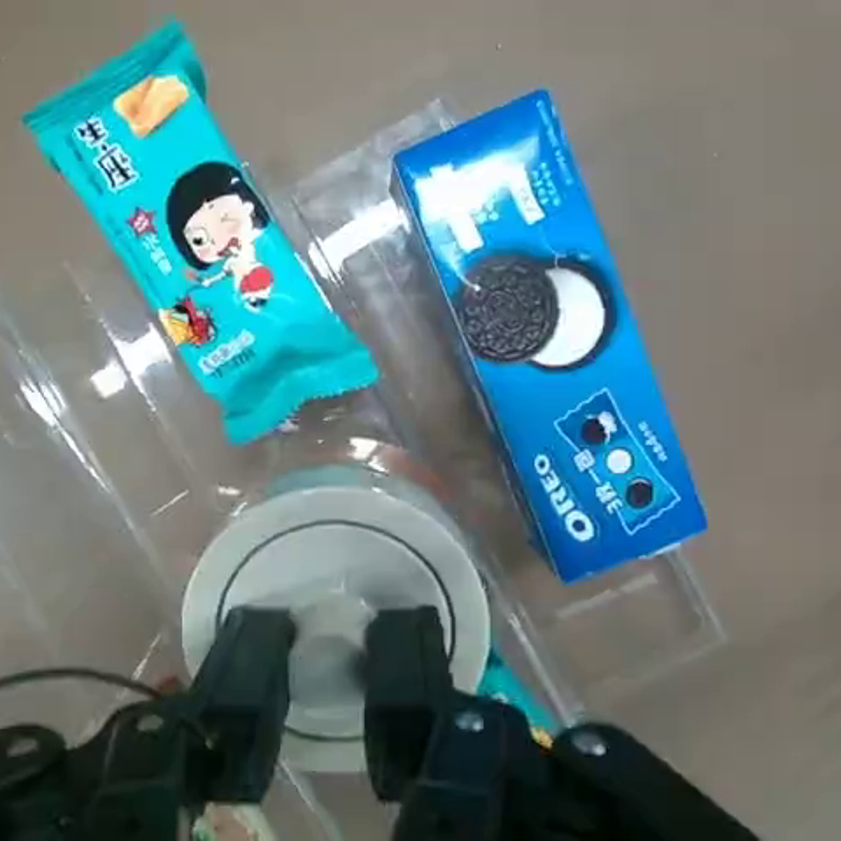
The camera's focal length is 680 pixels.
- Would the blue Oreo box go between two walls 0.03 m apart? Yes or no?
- no
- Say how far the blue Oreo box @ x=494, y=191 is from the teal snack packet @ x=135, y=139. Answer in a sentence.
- The distance is about 0.121 m.
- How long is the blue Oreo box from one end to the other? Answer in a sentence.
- It comes to about 0.172 m.
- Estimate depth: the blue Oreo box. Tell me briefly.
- Somewhere near 0.241 m.
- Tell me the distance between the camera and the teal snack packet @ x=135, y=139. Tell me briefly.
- About 0.200 m from the camera.
